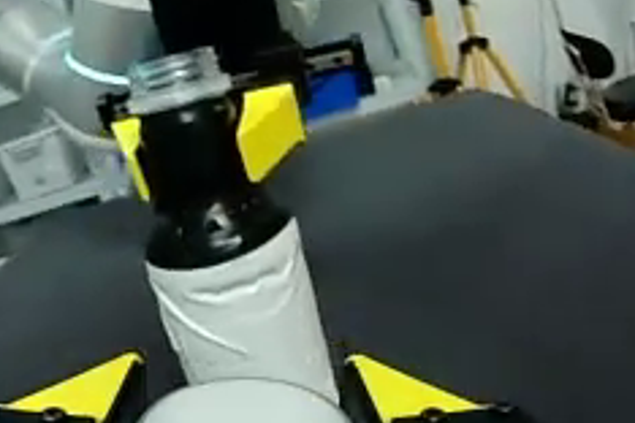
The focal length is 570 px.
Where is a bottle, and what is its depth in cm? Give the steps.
Location: (226, 269)
Endpoints: (148, 255), (290, 219)
Apparent size = √((290 − 148)² + (255 − 219)²) = 146 px
Real size ≈ 5.5 cm
Depth = focal length × real size ÷ apparent size = 570 × 5.5 ÷ 146 = 21.5 cm
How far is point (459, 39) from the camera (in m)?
2.173
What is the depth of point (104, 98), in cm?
31.6
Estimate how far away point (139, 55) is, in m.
0.453
